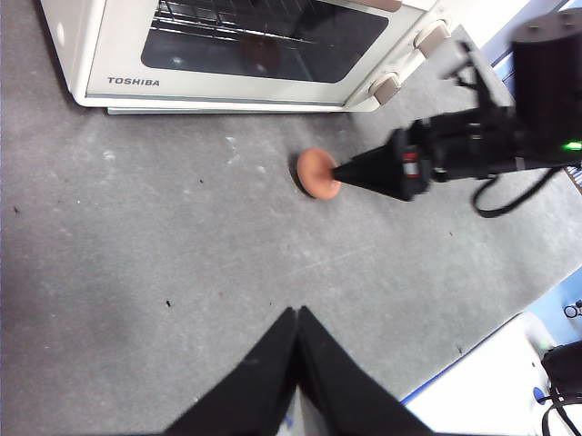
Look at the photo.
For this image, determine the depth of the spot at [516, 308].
22.0 inches.
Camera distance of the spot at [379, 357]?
15.6 inches.
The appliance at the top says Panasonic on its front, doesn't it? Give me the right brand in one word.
Toshiba
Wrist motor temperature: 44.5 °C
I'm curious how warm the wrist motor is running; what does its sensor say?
44.5 °C
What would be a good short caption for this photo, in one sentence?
A black robot gripper reaches toward a rounded reddish-brown object on a grey surface in front of a white oven.
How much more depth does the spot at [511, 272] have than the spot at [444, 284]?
3.7 inches.
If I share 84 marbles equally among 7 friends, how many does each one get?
12 marbles each
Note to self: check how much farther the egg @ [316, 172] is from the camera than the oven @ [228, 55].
3.6 inches.
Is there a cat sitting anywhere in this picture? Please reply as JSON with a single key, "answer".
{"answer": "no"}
